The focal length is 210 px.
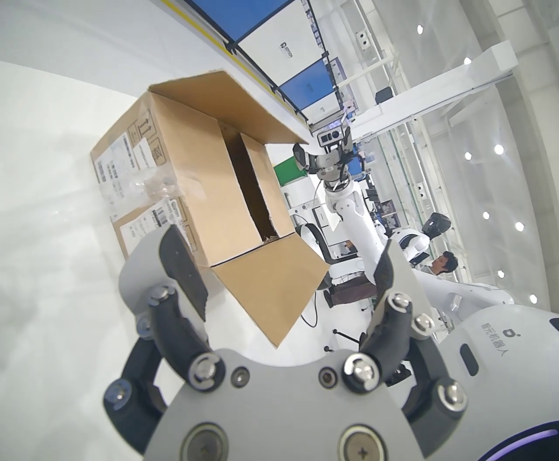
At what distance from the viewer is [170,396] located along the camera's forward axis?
305 mm

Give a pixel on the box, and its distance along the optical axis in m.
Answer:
(197,184), 0.270 m

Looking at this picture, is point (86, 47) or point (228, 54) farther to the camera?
point (228, 54)

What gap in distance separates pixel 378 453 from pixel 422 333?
0.044m

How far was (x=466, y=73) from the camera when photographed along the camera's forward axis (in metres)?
3.487

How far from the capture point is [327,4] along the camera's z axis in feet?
13.603

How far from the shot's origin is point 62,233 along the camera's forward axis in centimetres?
25.6

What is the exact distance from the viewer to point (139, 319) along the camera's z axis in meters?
0.081

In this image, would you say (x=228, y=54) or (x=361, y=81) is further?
(x=361, y=81)

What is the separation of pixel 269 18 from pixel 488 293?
10.766 ft

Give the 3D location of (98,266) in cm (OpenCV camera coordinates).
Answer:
(-26.4, 5.2, 28.2)

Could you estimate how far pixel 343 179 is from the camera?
19.99 inches

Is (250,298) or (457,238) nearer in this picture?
(250,298)

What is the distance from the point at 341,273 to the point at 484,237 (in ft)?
17.198

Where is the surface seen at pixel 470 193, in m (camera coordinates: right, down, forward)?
(4.596, -0.914, 4.982)

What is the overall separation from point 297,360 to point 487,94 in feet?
18.900

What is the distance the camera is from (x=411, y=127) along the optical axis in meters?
5.249

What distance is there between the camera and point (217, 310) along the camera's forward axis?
1.437ft
